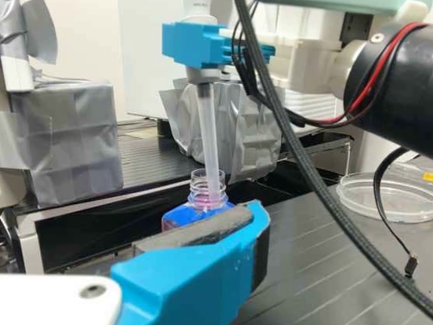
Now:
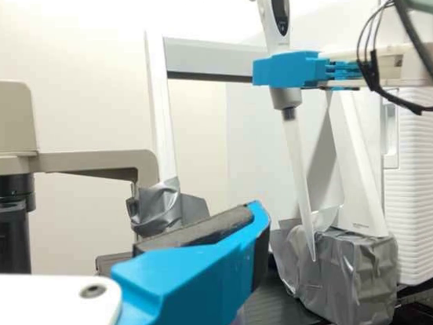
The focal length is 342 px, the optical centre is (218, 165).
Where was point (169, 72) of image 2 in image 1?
out of view
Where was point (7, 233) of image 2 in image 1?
out of view
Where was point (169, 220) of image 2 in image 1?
[4, 35]
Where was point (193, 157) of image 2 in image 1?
[86, 28]
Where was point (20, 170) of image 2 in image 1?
out of view
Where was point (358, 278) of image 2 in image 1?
[244, 122]
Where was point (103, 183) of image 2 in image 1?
out of view
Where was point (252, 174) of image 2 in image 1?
[147, 34]
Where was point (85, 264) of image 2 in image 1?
out of view
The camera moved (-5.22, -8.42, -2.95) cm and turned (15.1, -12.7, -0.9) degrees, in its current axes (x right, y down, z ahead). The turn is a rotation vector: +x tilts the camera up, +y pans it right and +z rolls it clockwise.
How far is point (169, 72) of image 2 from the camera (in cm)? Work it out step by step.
Same point in image 1: out of view, so can't triangulate
Depth by eye ≈ 42.3 cm
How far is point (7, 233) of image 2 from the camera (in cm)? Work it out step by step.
Same point in image 1: out of view, so can't triangulate
Depth by eye ≈ 32.3 cm
